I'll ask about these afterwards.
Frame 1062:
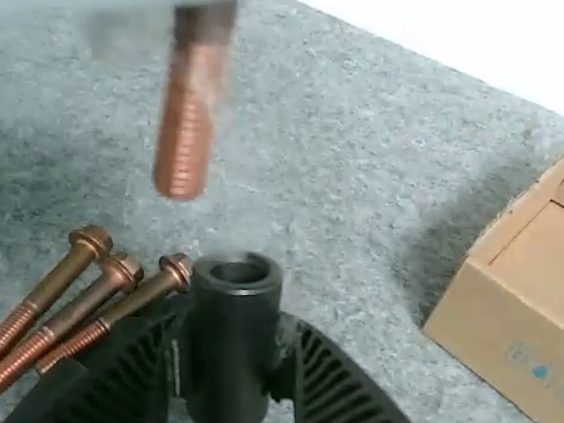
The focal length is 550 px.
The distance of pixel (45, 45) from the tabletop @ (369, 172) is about 23.6 cm.
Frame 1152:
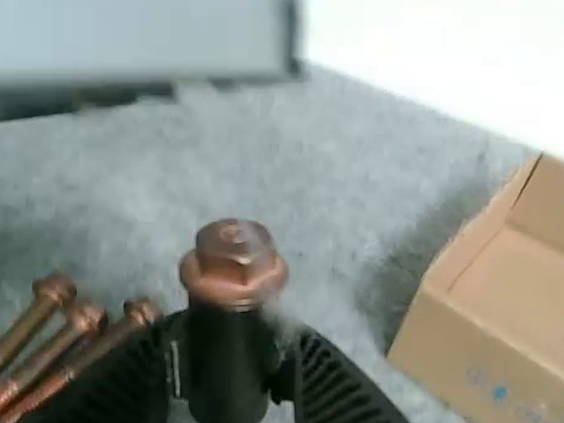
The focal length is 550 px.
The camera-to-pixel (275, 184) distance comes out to 34.9 cm.
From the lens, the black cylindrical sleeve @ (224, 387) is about 11.2 cm away.
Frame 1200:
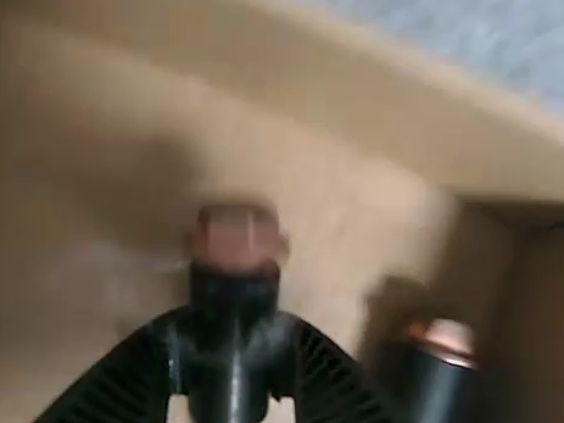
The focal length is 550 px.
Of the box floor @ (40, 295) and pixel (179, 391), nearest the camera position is pixel (179, 391).
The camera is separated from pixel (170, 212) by 14.9 cm.
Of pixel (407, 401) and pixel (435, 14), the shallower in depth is pixel (407, 401).
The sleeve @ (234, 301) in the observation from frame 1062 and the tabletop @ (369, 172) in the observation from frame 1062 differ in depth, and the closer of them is the sleeve.
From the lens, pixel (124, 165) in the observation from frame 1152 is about 33.8 cm away.
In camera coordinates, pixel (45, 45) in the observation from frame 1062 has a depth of 37.4 cm.
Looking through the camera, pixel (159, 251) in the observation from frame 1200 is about 14.7 cm away.
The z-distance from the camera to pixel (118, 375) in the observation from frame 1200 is 9.9 cm.
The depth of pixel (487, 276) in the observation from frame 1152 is 31.1 cm.
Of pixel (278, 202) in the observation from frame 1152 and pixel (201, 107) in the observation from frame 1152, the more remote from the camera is pixel (201, 107) in the observation from frame 1152.
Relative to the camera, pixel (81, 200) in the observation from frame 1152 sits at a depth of 30.5 cm.
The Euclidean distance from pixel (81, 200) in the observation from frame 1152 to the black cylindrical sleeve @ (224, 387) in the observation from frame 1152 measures 22.2 cm.
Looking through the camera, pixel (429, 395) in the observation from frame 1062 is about 22.8 cm away.
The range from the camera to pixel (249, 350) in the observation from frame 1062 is 11.3 cm.
